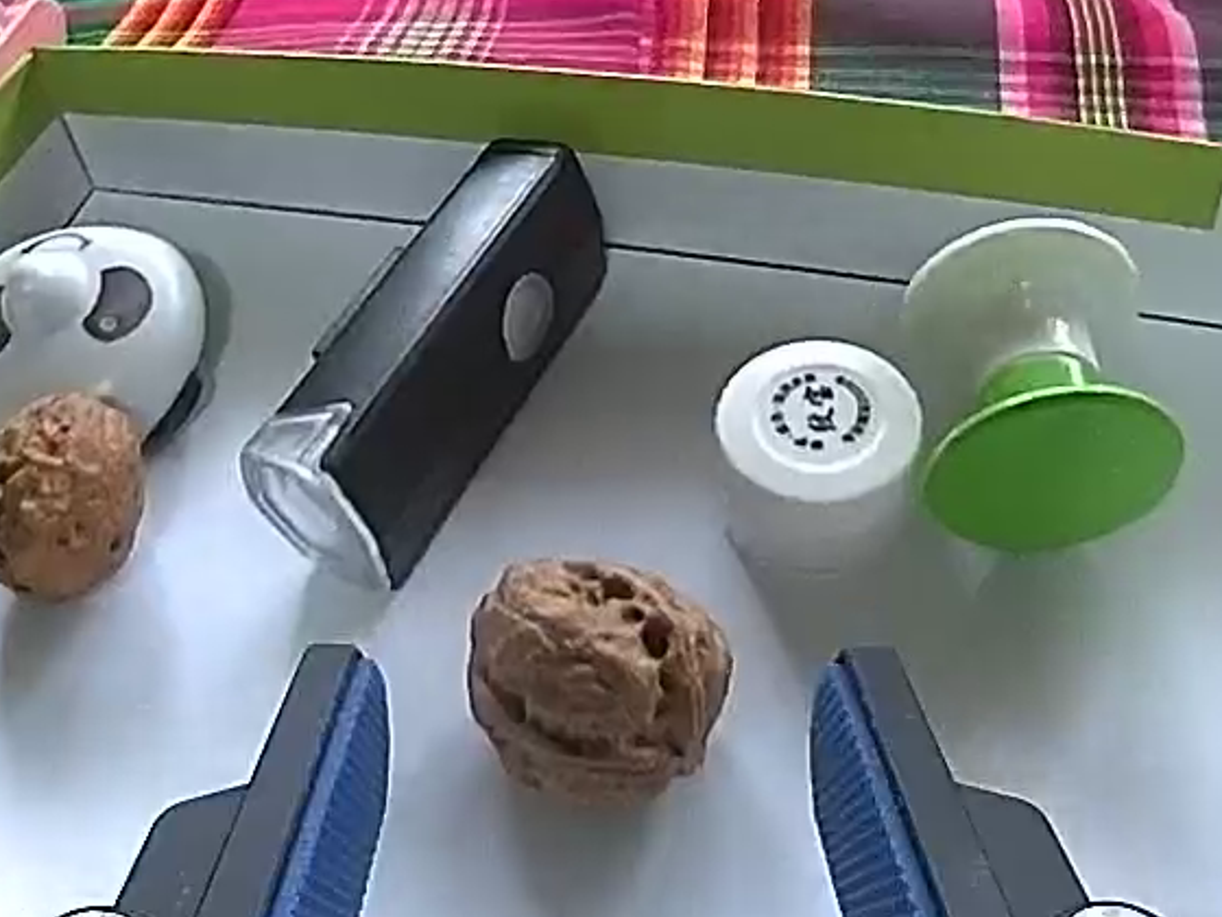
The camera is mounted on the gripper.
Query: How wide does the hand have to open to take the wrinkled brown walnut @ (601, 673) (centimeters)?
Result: 2.9 cm
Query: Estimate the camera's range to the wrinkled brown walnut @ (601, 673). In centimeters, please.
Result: 14.1 cm
